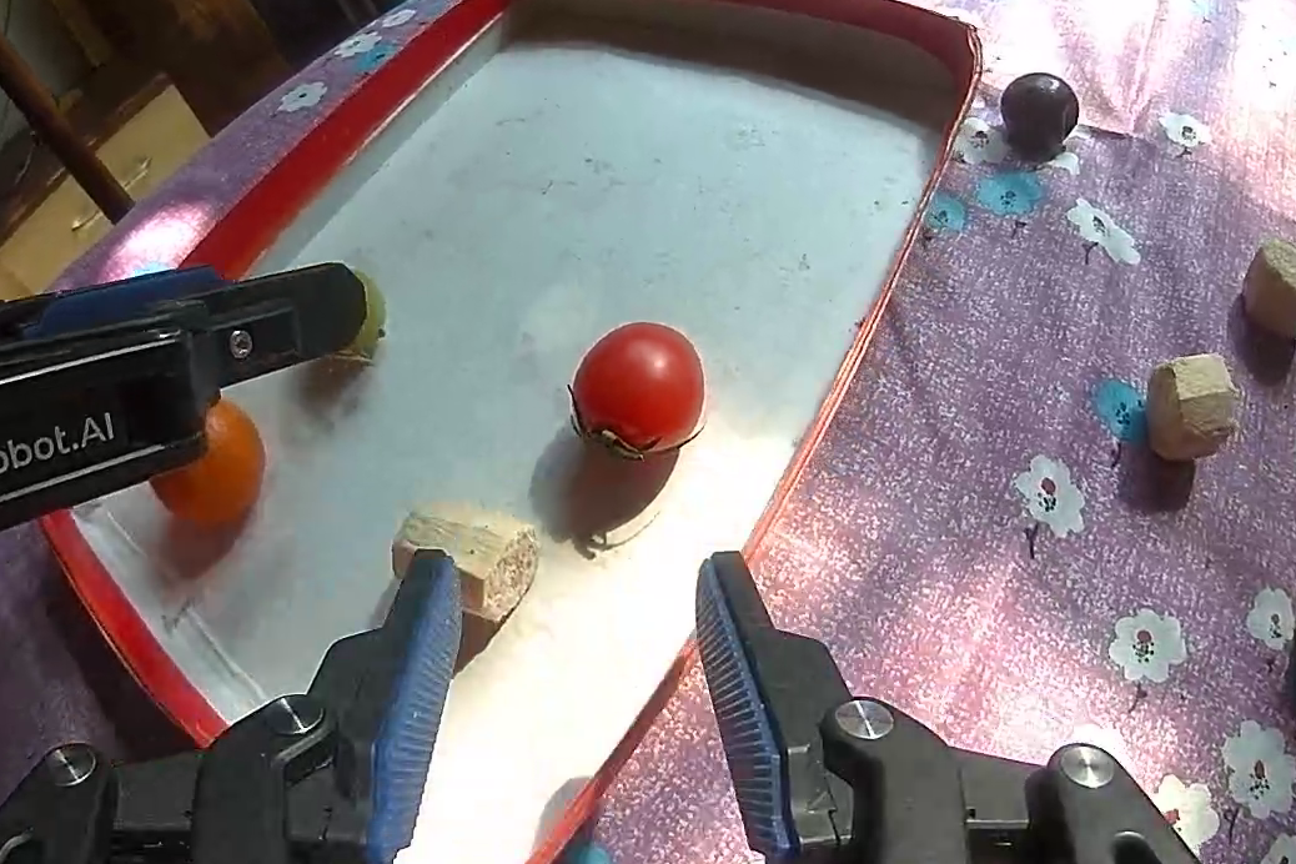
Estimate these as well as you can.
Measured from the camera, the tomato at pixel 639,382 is 6.8 inches away.
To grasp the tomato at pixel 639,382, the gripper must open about 1.2 inches.
